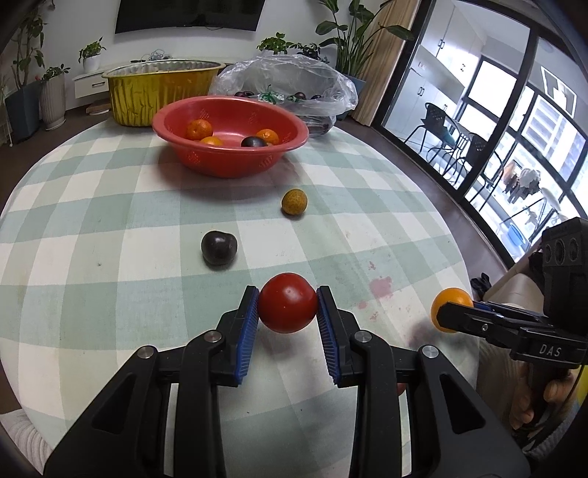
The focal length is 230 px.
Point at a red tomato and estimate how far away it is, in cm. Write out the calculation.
Location: (287, 302)
Endpoints: (265, 325), (308, 282)
Apparent size = √((308 − 265)² + (325 − 282)²) = 61 px
Physical size ≈ 3.1 cm
Distance = focal length × physical size ÷ apparent size = 230 × 3.1 ÷ 61 = 11.7 cm
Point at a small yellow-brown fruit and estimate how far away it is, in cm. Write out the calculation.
Location: (294, 201)
Endpoints: (290, 215), (299, 189)
Apparent size = √((299 − 290)² + (215 − 189)²) = 28 px
Physical size ≈ 2.9 cm
Distance = focal length × physical size ÷ apparent size = 230 × 2.9 ÷ 28 = 23.8 cm
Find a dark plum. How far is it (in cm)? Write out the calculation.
Location: (219, 247)
Endpoints: (201, 249), (237, 249)
Apparent size = 237 − 201 = 36 px
Physical size ≈ 2.8 cm
Distance = focal length × physical size ÷ apparent size = 230 × 2.8 ÷ 36 = 17.9 cm
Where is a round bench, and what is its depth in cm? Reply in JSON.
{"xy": [110, 228], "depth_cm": 16.3}
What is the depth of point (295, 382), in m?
0.127
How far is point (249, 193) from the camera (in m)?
0.243
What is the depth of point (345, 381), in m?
0.065
